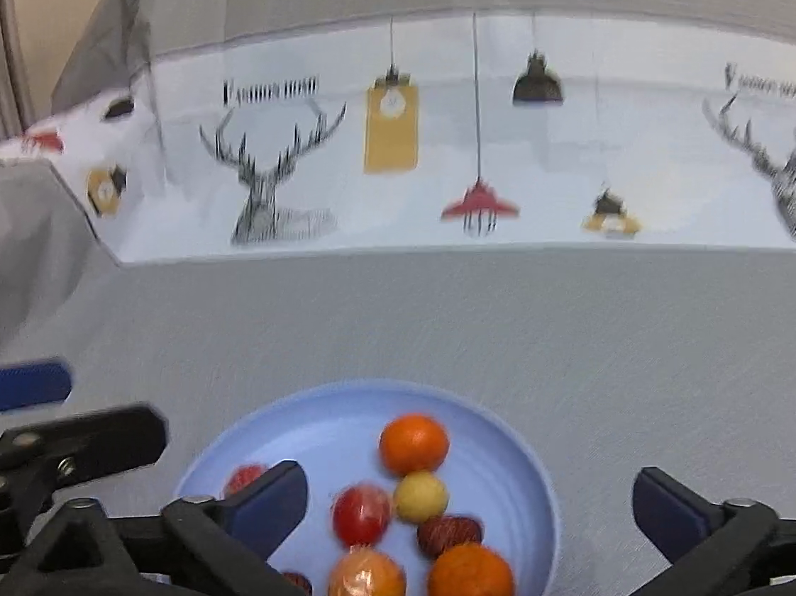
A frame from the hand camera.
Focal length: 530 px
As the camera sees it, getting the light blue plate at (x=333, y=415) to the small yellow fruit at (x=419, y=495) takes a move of 5.8 cm to the right, 3.2 cm down and 5.8 cm back.
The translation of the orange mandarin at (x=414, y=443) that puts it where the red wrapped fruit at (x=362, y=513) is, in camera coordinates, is 2.2 cm to the left, 2.9 cm down and 3.3 cm back.
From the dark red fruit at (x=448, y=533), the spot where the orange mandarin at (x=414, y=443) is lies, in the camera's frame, 1.9 cm to the left, 3.7 cm up and 3.6 cm forward.
